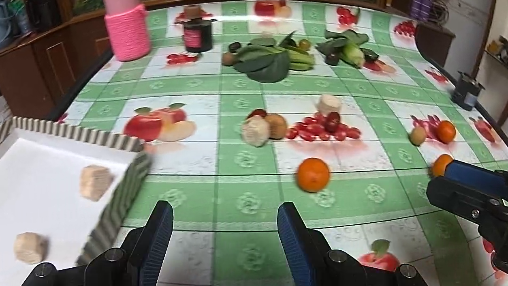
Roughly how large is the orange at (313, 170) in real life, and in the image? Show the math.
Actual span ≈ 3.2 cm
Edges: (313, 157), (313, 193)
Apparent span = 193 - 157 = 36 px
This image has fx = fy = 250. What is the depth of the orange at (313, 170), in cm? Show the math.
Distance = focal length × actual span / apparent span = 250 × 3.2 / 36 = 22.2 cm
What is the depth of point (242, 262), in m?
0.171
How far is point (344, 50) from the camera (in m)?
0.405
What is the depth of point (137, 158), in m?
0.204
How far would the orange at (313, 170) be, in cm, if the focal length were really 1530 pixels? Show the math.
Distance = focal length × actual span / apparent span = 1530 × 3.2 / 36 = 136.0 cm
